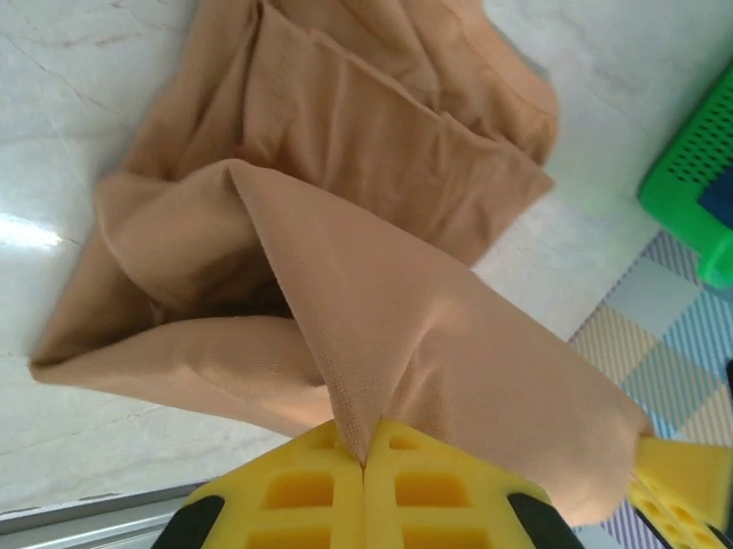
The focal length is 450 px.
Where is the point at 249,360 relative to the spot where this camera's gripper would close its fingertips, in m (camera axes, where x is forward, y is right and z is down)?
(0.038, -0.033, -0.011)

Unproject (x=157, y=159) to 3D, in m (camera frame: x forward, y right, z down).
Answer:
(0.159, -0.072, -0.041)

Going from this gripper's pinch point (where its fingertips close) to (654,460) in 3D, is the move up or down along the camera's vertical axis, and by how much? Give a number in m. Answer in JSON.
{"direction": "down", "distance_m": 0.047}

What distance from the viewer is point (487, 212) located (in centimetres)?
29.6

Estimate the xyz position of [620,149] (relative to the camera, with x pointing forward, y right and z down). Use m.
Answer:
(0.381, 0.223, -0.109)

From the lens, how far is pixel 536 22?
9.27 inches

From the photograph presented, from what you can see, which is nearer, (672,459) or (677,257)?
(672,459)

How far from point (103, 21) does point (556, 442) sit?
0.20m

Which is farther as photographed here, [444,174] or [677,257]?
[677,257]

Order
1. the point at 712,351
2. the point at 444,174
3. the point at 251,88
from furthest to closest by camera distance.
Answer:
the point at 712,351
the point at 444,174
the point at 251,88

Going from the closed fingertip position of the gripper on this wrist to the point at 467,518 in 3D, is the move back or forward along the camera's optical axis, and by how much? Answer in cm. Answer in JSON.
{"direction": "back", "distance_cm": 3.5}

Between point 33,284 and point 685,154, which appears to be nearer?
point 33,284

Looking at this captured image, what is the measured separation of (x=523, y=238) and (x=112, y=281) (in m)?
0.31

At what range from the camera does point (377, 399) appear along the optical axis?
0.281 feet

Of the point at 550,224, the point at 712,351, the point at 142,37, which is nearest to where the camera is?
the point at 142,37

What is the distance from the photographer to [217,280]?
178 mm

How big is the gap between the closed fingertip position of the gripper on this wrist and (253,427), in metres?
0.23

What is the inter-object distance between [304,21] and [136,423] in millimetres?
208

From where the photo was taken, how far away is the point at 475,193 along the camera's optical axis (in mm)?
277

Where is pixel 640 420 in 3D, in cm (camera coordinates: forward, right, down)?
(20.9, 13.2, 6.8)

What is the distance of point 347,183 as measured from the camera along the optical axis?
0.700 feet

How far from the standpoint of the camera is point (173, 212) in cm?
14.7

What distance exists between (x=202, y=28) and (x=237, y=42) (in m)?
0.01

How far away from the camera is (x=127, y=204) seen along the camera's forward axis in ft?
0.50

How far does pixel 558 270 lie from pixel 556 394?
0.32m

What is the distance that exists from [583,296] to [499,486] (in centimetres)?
56.0

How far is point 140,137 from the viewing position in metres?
0.15
